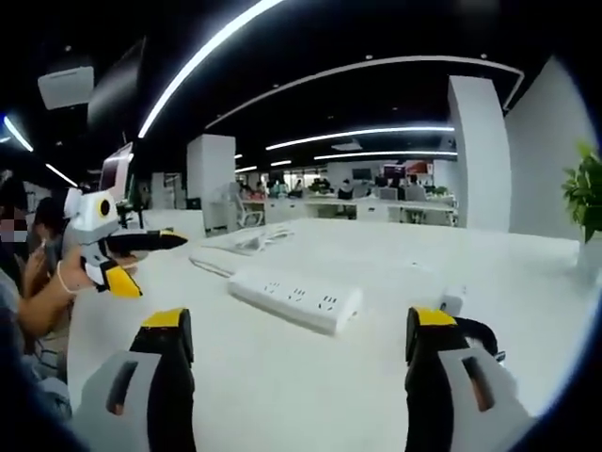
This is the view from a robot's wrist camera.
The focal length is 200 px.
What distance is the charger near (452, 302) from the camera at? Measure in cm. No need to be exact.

18 cm

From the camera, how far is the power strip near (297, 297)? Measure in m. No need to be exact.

0.24 m

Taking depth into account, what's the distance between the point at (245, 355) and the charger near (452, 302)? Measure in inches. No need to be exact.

10 in

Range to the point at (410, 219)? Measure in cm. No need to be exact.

329 cm

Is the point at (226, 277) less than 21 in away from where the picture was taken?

yes

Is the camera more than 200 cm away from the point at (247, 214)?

yes

